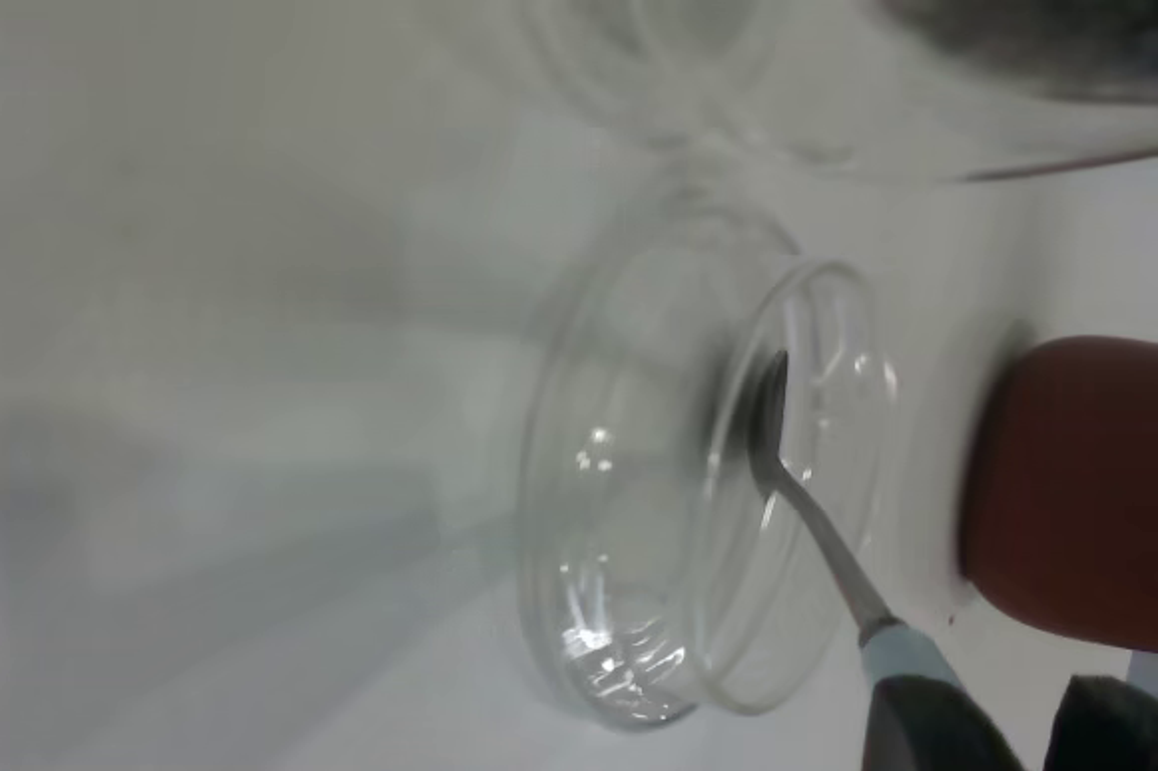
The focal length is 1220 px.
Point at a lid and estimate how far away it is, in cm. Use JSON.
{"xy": [676, 592], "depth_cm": 22.0}
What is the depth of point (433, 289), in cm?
14.8
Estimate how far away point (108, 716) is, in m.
0.12
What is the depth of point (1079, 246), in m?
0.43
